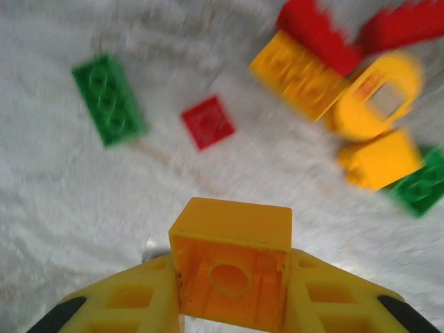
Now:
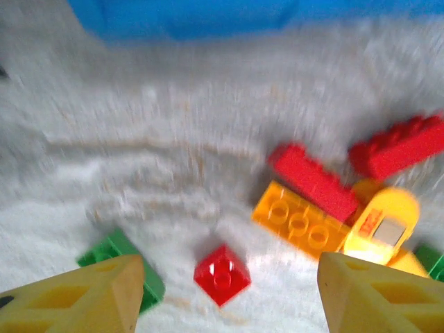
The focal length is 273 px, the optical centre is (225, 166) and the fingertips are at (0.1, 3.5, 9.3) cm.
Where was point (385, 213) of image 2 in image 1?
[387, 77]
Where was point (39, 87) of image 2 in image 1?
out of view
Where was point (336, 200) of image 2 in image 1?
[338, 52]
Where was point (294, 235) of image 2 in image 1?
[289, 90]
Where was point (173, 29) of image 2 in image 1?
out of view
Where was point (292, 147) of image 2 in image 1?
out of view
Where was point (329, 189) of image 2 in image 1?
[333, 40]
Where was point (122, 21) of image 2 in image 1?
out of view
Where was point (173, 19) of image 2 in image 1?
out of view
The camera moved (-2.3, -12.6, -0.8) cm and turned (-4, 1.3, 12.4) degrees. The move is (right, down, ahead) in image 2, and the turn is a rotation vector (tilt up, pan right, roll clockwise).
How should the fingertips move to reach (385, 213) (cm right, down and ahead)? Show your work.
In image 1: (387, 77)
Lens distortion: small
Corrected for the turn = (387, 77) rotated by (4, -1.3, -12.4) degrees = (358, 24)
Parallax in y = 24 - 213 = -189 px
Pixels from centre = 24 - 166 = -142 px
Depth = (focal length × move down - pixels from centre × move ahead) / parallax = (273 × (-12.6) - (-142) × (-0.8)) / (-189) = (-3439.8 - 113.6) / (-189) = -3553.4 / (-189) = 18.8 cm
Right of the camera = (x - centre x) × depth / focal length = (385 - 225) × 18.8 / 273 = 11.0 cm
Down from the camera = (y - centre y) × depth / focal length = (213 - 166) × 18.8 / 273 = 3.2 cm
Offset = (right, down, depth) - fingertips = (11.0, 3.2, 18.8) - (0.1, 3.5, 9.3) = (10.9, -0.3, 9.5) cm
Would the fingertips close on that exact spot? no
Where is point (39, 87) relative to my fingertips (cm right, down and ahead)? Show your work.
In image 1: out of view, so can't triangulate
Estimated depth ≈ 19.7 cm
Right of the camera ≈ -13.6 cm
Down from the camera ≈ -5.8 cm
Offset = (right, down, depth) - fingertips = (-13.6, -5.8, 19.7) - (0.1, 3.5, 9.3) = (-13.7, -9.3, 10.4) cm
Would the fingertips close on that exact spot? no
